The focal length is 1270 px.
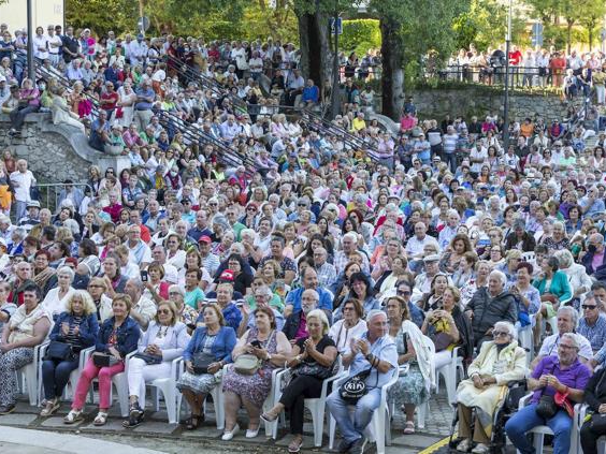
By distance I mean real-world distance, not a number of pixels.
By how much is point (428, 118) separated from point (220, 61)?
6852 mm

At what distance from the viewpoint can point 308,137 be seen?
2723 cm

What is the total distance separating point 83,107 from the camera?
2477 cm

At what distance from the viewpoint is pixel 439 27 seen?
3086cm

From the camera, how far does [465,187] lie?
23417 mm

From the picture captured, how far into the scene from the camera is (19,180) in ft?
69.8

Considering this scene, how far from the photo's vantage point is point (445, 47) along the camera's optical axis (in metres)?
31.8

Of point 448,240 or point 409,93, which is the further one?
point 409,93

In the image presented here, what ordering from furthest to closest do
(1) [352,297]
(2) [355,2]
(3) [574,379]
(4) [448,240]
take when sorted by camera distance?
(2) [355,2] → (4) [448,240] → (1) [352,297] → (3) [574,379]

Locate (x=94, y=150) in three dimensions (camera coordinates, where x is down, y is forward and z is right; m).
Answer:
(-1.42, 23.61, -3.90)

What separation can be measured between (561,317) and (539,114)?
26547 millimetres

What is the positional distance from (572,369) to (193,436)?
3.44 meters

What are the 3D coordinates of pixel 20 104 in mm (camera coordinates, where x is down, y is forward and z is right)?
(-2335, 24107, -5376)

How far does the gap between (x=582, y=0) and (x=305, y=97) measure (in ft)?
87.6

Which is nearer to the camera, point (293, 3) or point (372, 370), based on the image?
point (372, 370)

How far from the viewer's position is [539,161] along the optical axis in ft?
89.1

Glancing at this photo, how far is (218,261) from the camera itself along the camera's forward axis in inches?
602

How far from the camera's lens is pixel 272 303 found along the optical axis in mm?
12772

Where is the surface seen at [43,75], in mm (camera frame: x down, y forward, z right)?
(-3045, 25420, -5215)

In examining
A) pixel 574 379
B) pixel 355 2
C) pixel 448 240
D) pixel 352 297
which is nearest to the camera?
pixel 574 379

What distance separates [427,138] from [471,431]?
19448 millimetres

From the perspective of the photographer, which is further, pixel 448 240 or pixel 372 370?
pixel 448 240

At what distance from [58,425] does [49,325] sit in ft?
3.83
